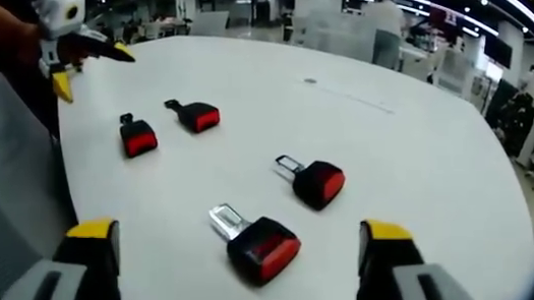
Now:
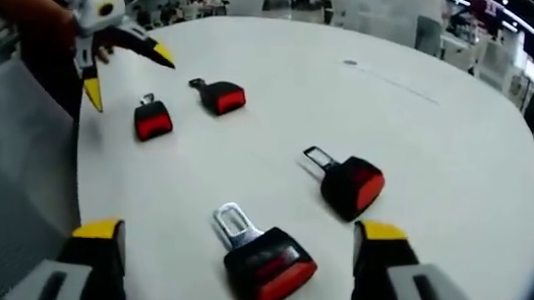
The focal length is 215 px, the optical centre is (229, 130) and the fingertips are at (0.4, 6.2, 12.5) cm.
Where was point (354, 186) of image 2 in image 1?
[320, 183]
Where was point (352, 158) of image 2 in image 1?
[316, 162]
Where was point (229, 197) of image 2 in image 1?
[217, 200]
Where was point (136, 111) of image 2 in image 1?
[121, 130]
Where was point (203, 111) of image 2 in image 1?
[182, 129]
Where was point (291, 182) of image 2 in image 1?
[267, 184]
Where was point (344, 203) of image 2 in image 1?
[313, 197]
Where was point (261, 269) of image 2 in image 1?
[259, 249]
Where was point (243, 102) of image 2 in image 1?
[218, 120]
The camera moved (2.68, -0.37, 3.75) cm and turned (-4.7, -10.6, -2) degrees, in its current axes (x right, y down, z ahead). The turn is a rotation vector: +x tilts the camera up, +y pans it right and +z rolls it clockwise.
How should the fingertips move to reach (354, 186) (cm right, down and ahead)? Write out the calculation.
Same point in image 1: (320, 183)
Lens distortion: too large to triangulate
Estimated depth ≈ 14.4 cm
Right of the camera ≈ 9.8 cm
Down from the camera ≈ 4.4 cm
From the fingertips = (right, down, depth) − fingertips = (9.8, 4.4, 14.4) − (0.4, 6.2, 12.5) = (9.4, -1.8, 1.9) cm
If I closed now, would that point be between the fingertips? no
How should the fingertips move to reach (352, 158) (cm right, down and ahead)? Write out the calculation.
Same point in image 1: (316, 162)
Lens distortion: too large to triangulate
Estimated depth ≈ 17.5 cm
Right of the camera ≈ 11.4 cm
Down from the camera ≈ 2.6 cm
From the fingertips = (right, down, depth) − fingertips = (11.4, 2.6, 17.5) − (0.4, 6.2, 12.5) = (11.0, -3.6, 5.0) cm
If I closed now, would that point be between the fingertips? no
